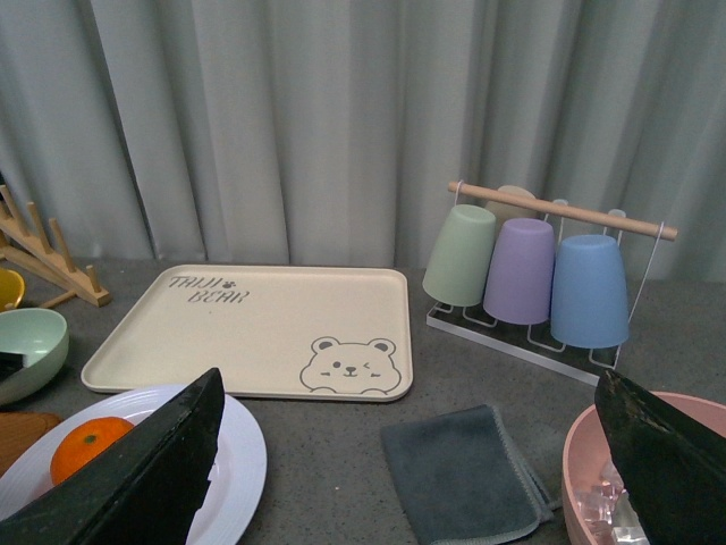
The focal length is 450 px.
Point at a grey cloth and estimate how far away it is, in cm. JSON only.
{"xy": [467, 488], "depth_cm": 38.3}
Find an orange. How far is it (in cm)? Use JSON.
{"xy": [96, 434], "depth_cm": 36.5}
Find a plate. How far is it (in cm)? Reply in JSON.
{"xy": [238, 471], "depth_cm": 38.2}
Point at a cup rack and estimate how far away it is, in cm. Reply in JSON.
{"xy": [530, 343], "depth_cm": 55.0}
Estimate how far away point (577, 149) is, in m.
0.66
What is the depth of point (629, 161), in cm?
65.3
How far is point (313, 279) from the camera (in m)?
0.70
